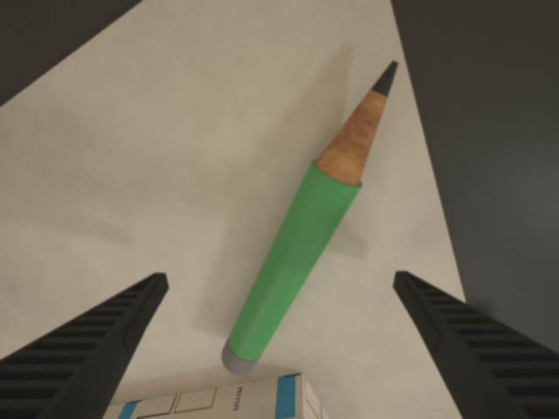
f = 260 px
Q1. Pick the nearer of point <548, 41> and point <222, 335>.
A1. Point <548, 41>

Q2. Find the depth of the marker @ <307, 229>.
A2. 8.9 centimeters

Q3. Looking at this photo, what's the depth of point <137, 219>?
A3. 11.5 centimeters

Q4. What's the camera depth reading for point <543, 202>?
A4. 10.0 centimeters

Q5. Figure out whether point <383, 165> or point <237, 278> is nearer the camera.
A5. Point <383, 165>

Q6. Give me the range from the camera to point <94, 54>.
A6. 8.6 centimeters

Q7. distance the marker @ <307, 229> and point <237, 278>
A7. 5.5 centimeters

